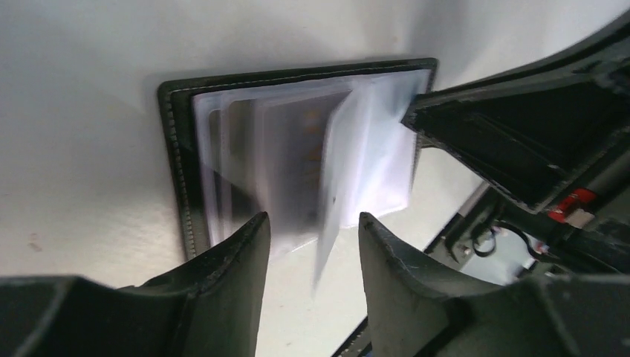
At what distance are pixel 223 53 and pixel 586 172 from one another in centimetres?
16.0

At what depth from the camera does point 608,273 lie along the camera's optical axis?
273mm

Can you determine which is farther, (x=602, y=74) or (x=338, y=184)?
(x=338, y=184)

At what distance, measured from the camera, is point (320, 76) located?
14.4 centimetres

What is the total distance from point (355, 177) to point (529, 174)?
8.8cm

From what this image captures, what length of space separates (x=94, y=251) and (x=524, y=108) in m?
0.20

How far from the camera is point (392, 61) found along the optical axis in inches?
6.73

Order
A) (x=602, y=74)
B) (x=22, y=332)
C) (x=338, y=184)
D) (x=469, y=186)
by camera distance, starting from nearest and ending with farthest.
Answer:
(x=22, y=332), (x=602, y=74), (x=338, y=184), (x=469, y=186)

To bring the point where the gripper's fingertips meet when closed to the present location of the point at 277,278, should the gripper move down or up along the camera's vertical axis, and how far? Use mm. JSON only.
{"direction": "down", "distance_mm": 46}

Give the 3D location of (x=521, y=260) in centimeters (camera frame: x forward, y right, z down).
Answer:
(64.0, 41.4, 16.3)

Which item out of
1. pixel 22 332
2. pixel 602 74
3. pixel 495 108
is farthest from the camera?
pixel 495 108

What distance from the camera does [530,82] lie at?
0.14 m

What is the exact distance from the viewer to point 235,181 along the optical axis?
5.46 inches

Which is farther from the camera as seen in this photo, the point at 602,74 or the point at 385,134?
the point at 385,134

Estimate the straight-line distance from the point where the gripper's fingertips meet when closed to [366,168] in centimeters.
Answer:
5.5

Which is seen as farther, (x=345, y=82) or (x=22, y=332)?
(x=345, y=82)

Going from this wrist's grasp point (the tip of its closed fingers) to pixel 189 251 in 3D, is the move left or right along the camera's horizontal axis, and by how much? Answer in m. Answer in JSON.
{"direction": "left", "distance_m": 0.058}

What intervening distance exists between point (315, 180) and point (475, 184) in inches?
9.00

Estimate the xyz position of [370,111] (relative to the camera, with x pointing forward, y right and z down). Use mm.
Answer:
(170, 28, -36)

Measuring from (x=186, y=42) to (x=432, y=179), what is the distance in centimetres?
21.8

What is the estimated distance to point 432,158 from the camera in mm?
249

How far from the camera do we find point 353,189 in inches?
7.51

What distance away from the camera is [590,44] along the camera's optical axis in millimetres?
148

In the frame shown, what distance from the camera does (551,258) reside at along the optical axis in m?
0.32

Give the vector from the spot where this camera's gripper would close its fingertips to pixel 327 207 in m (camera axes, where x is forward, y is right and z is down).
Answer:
(0.034, 0.008, -0.002)

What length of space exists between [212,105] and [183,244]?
0.230 ft

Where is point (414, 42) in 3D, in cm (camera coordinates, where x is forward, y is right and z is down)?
(17.4, 5.4, -7.6)
